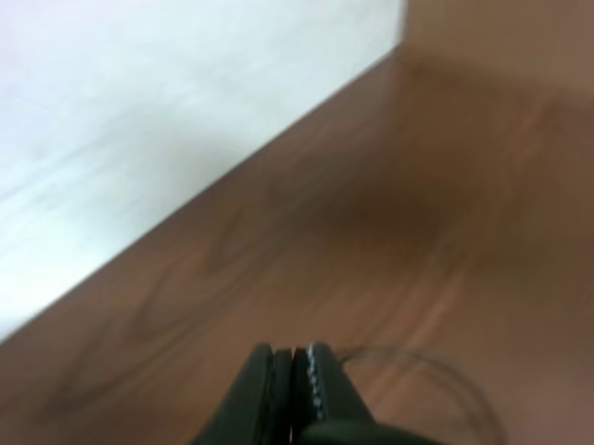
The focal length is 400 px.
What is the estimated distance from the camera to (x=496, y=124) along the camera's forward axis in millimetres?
675

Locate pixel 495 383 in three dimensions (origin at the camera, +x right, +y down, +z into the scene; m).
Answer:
(0.182, 0.148, 0.368)

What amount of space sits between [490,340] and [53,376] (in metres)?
0.423

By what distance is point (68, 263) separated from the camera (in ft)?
1.396

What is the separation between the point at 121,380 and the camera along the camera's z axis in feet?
1.215

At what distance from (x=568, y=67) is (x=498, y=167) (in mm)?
312

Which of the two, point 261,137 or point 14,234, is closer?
point 14,234

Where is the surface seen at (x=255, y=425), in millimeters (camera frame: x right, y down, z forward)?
(-6, 31, 60)

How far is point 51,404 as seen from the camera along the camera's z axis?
35.4 cm

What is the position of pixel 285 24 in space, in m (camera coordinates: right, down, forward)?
(-0.017, -0.282, 0.568)

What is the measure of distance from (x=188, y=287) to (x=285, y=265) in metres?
0.111

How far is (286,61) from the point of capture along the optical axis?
60.4cm

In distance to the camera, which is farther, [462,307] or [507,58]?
[507,58]

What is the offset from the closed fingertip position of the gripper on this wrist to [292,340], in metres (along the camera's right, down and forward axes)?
(-0.002, 0.083, 0.304)

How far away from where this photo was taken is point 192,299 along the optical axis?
0.432 metres

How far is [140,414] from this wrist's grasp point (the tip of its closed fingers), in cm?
31.7

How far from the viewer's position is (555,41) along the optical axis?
2.350 ft

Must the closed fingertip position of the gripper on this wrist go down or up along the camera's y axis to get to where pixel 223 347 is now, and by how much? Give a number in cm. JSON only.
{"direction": "down", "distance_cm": 8.9}

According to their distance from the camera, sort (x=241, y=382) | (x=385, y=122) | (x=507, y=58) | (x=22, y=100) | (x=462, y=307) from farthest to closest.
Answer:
(x=507, y=58) > (x=385, y=122) > (x=462, y=307) > (x=22, y=100) > (x=241, y=382)

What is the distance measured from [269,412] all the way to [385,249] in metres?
0.427

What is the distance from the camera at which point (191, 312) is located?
0.422m

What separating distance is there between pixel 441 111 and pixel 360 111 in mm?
141

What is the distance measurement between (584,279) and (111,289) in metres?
0.528

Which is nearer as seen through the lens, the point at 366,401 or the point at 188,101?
the point at 366,401

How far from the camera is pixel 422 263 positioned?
1.529 ft

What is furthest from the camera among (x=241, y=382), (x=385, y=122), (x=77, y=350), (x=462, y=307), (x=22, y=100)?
(x=385, y=122)

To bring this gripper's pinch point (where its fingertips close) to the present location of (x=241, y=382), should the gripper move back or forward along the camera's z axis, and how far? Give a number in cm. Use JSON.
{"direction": "back", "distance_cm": 2.3}
